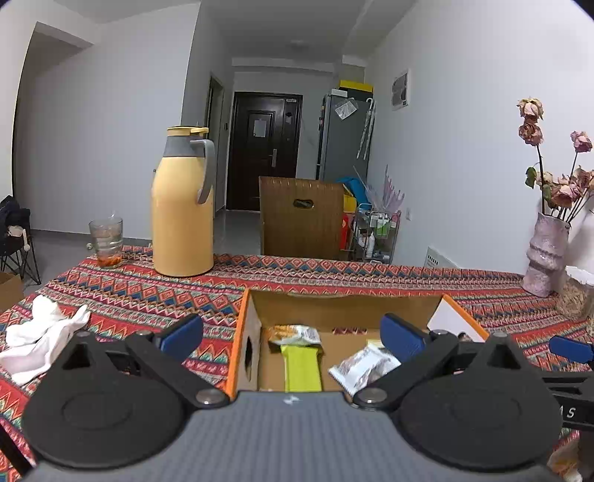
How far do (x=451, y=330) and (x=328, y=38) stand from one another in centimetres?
385.9

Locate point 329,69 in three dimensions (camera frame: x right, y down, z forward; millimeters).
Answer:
(617, -2982, 3933)

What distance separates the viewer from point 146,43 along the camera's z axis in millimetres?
2060

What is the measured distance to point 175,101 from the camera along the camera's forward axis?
233.2 cm

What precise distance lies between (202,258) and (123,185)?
2.657m

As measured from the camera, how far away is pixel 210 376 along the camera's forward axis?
0.310m

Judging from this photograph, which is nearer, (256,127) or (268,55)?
(268,55)

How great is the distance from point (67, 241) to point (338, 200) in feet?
11.105

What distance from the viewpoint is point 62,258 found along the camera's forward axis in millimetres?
2208

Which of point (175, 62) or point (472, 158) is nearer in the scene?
point (472, 158)

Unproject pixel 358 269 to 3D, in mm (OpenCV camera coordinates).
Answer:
(167, 55, 693)

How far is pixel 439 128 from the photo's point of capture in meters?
1.491

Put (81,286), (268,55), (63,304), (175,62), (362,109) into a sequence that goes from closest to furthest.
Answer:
(63,304)
(81,286)
(175,62)
(362,109)
(268,55)

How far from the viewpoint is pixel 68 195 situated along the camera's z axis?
8.267 ft

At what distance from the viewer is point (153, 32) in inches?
79.63

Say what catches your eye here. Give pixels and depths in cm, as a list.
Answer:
- cardboard box [345, 307]: 41.8 cm

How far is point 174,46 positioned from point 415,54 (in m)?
2.316

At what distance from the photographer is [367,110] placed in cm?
284.8
